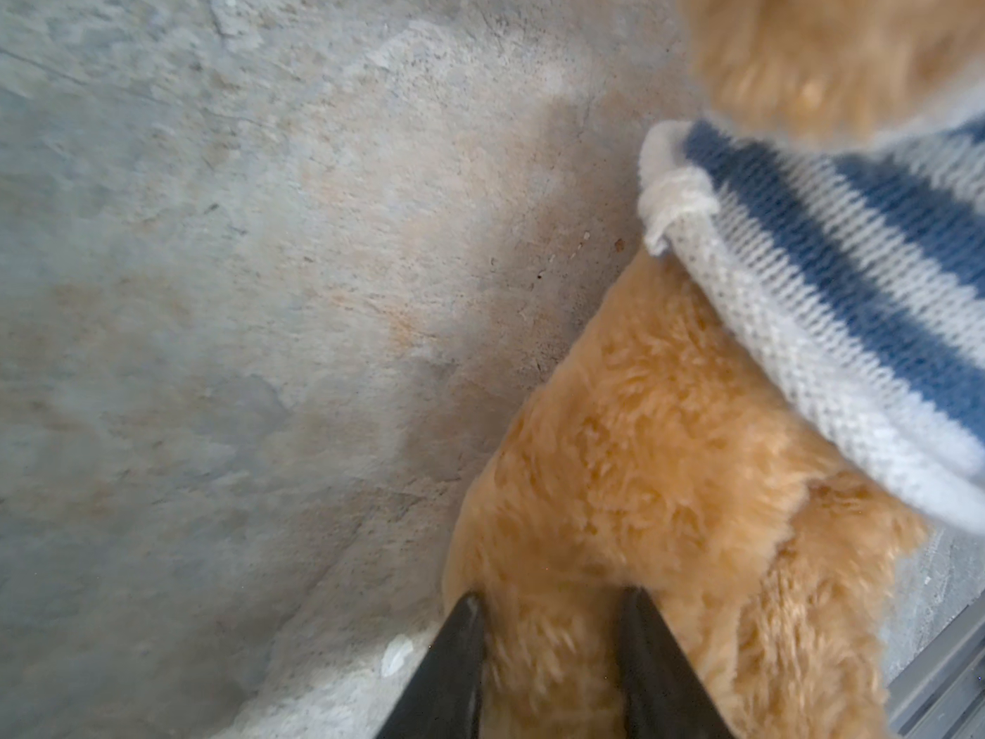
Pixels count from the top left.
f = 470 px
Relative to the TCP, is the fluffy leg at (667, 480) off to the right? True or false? True.
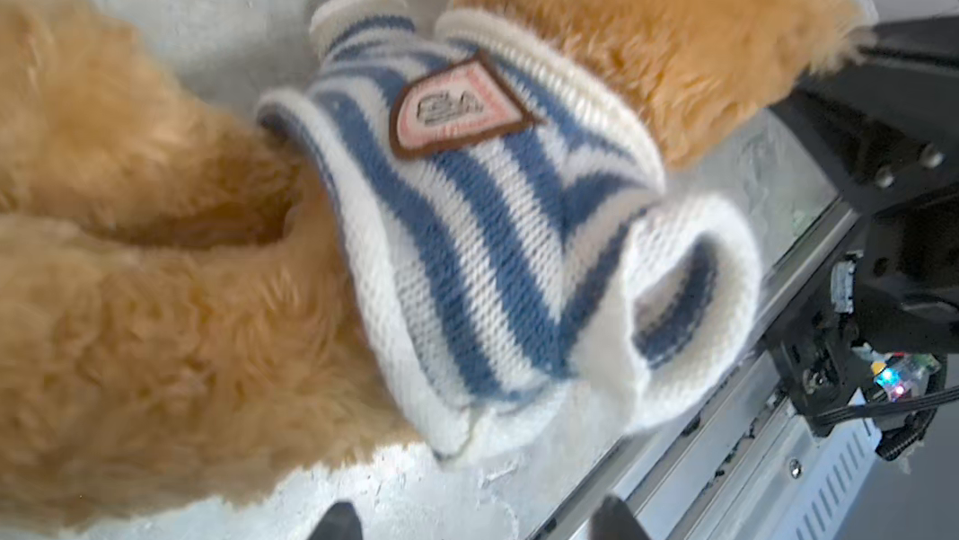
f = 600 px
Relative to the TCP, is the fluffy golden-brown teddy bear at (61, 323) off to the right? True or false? False.
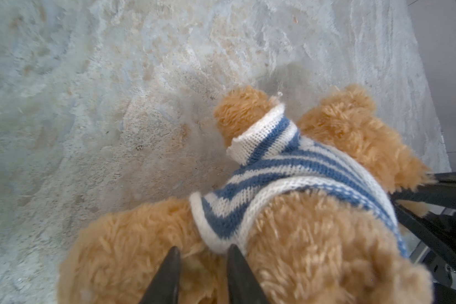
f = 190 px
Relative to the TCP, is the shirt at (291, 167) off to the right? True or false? True.
